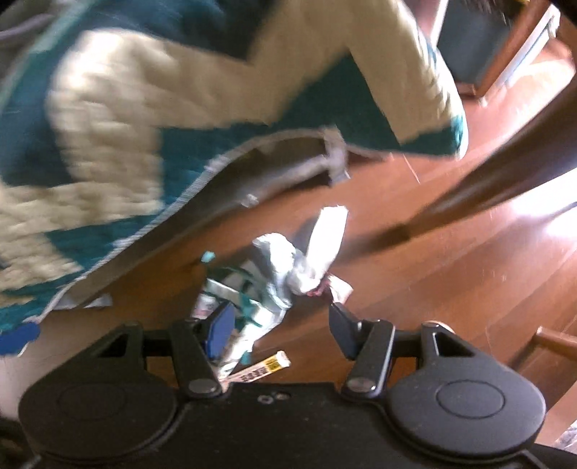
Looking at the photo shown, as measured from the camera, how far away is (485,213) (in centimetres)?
37.5

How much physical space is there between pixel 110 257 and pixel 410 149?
373 mm

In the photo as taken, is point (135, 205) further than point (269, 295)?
No

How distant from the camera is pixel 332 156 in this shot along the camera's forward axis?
0.352m

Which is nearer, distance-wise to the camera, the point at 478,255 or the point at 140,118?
the point at 140,118

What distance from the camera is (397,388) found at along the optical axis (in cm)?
5.3

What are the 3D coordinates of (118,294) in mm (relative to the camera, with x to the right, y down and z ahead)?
(-363, 111, 511)

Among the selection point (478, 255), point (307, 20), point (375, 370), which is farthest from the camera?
point (478, 255)

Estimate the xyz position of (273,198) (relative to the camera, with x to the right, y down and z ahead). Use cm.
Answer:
(-1.6, -7.8, 45.6)

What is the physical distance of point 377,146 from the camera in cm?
26.3

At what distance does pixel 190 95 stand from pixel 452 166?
451 mm

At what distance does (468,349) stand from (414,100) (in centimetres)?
19.9

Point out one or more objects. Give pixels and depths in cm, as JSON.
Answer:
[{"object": "dark table leg", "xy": [468, 188], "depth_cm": 19.7}, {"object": "wrapping paper", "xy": [273, 260], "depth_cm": 39.5}, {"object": "wooden floor", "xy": [432, 288], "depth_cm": 37.9}]

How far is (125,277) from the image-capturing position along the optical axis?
0.513m

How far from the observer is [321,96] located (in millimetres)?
203

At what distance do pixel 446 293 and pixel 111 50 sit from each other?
19.28 inches

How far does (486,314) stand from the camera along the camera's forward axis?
0.352 m

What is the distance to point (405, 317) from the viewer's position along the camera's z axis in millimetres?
383
